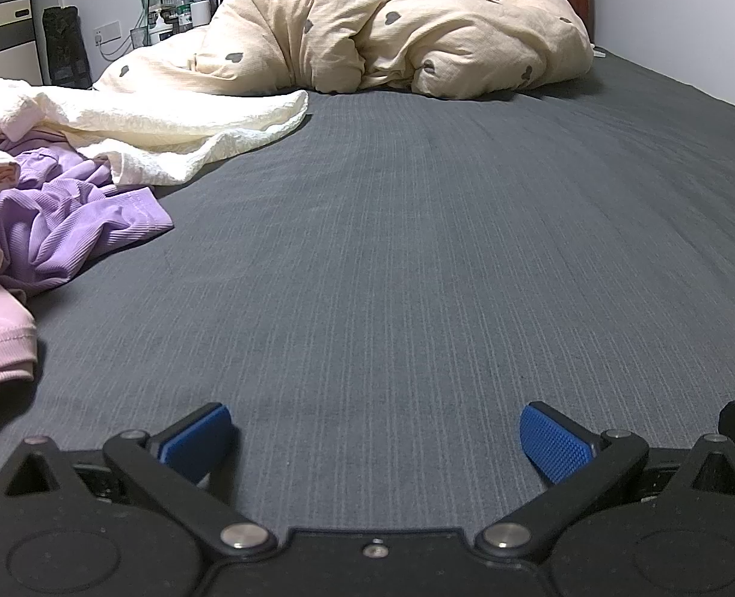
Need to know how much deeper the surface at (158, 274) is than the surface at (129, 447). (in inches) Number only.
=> 6.2
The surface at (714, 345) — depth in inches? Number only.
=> 6.7
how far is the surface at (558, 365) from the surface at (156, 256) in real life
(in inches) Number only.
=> 9.0
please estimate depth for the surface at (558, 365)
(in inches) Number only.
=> 6.7
